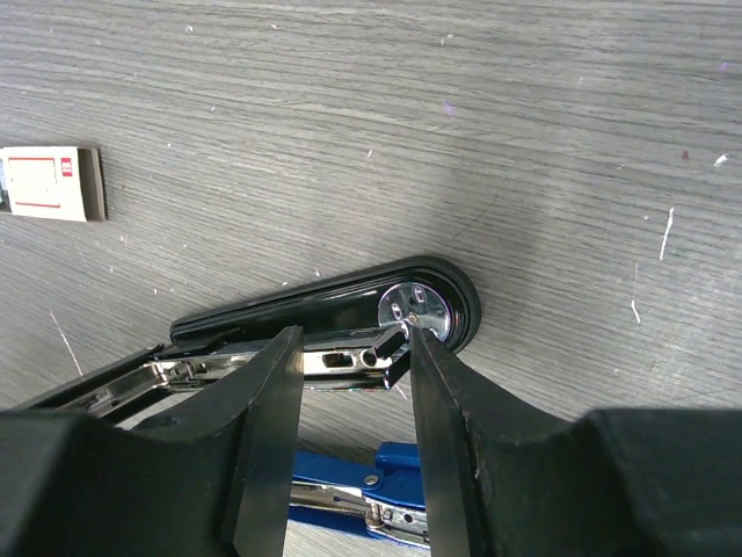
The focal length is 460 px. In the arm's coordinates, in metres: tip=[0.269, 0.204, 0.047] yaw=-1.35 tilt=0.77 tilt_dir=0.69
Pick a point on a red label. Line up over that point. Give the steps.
Red label: at (65, 159)
Going straight down, the gripper lands at: (395, 311)
Offset right in the image ~ -0.180 m
Offset up in the image ~ 0.065 m
Image right, in the arm's axes = (cos(yaw), sin(yaw)) = (cos(-1.35), sin(-1.35)) = (0.219, -0.976)
Image up, in the arm's axes = (-sin(yaw), cos(yaw)) = (0.976, 0.219)
Move = offset right * image right + offset up * image up = -0.180 * (0.219, -0.976) + 0.065 * (0.976, 0.219) = (0.024, 0.190) m
Target = tip + move = (0.269, 0.204) + (0.024, 0.190) = (0.293, 0.394) m
Distance to move = sqrt(0.024**2 + 0.190**2) = 0.192 m
Lined up already (within 0.02 m)? 0.192 >= 0.02, so no
